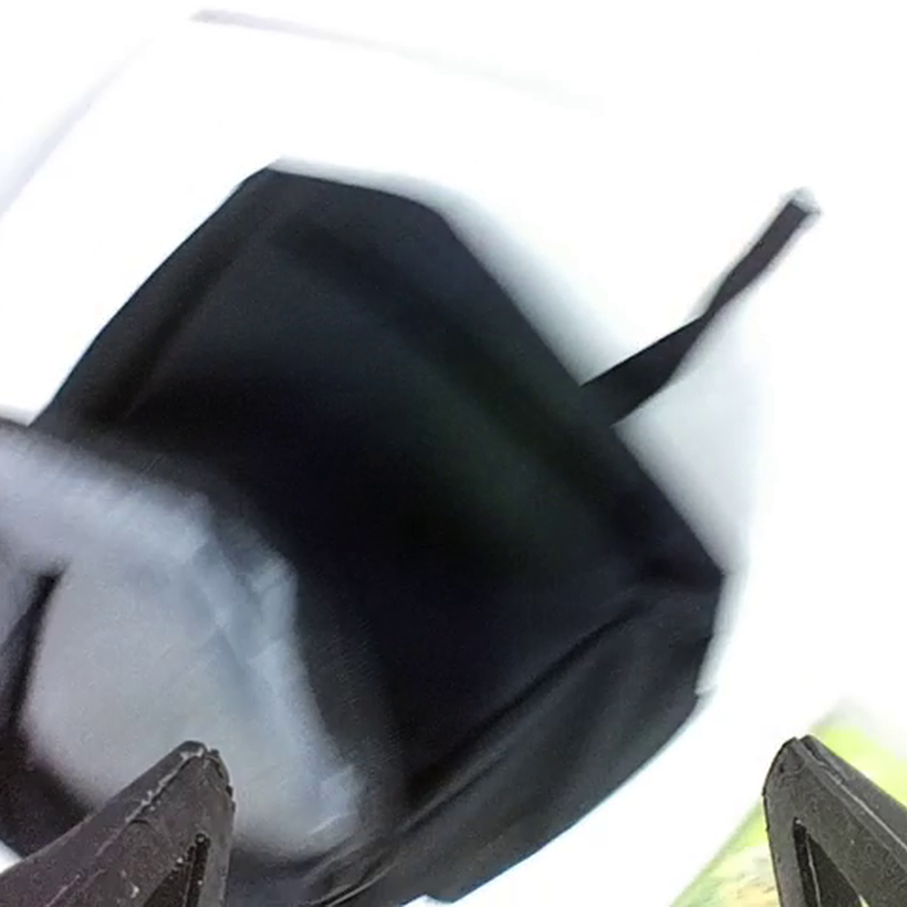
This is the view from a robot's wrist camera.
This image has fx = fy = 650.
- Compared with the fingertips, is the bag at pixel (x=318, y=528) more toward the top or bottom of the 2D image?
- Top
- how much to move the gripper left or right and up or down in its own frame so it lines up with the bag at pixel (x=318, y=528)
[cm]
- 8.9 centimetres to the left; 7.4 centimetres down
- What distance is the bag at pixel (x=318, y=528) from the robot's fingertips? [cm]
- About 22.0 centimetres
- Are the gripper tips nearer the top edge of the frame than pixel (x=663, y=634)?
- No
